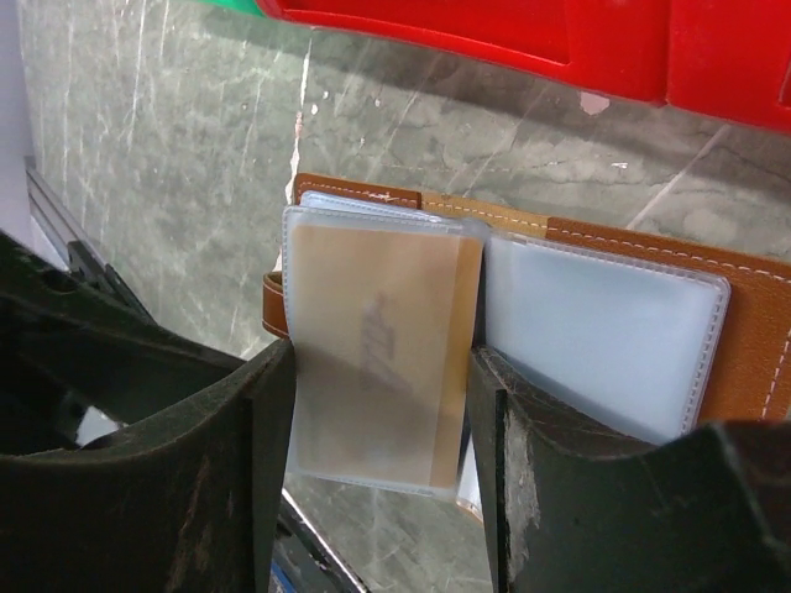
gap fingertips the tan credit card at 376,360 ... 0.7 centimeters
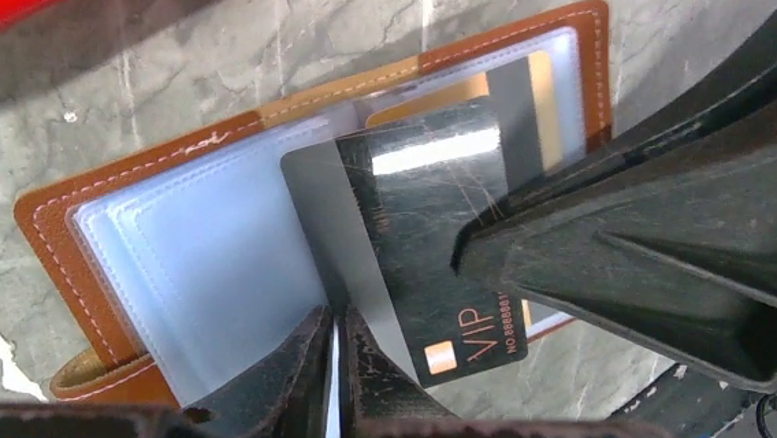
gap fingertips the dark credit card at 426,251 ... 2.7 centimeters
